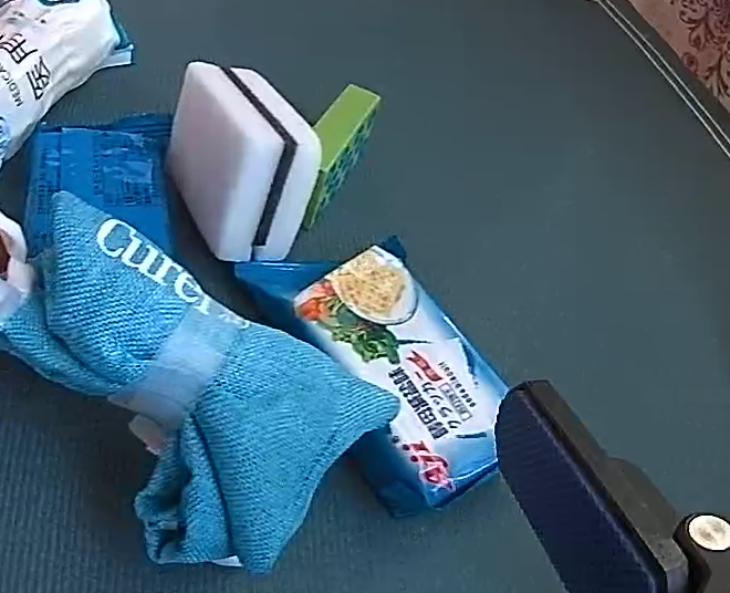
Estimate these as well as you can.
What's the extra depth of the spot at pixel (694, 53) beyond the spot at pixel (454, 172)? Answer: ~10.9 in
between the spot at pixel (705, 177) and the spot at pixel (455, 365) which is further from camera Answer: the spot at pixel (705, 177)
The spot at pixel (476, 520) is how far from the spot at pixel (694, 53)? Answer: ~21.9 in
Camera-to-spot at pixel (685, 29) range? Answer: ~22.5 in
